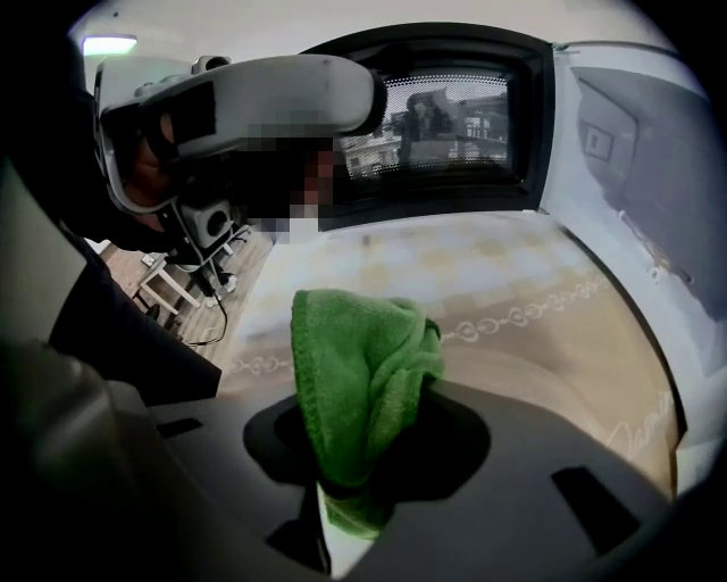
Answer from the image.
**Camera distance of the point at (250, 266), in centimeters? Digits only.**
206.8

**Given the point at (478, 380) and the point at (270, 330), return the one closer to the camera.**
point at (478, 380)

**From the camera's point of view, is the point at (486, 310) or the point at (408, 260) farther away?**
point at (408, 260)

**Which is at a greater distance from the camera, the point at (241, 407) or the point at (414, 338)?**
point at (241, 407)

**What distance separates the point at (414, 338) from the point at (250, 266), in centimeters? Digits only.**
256.5

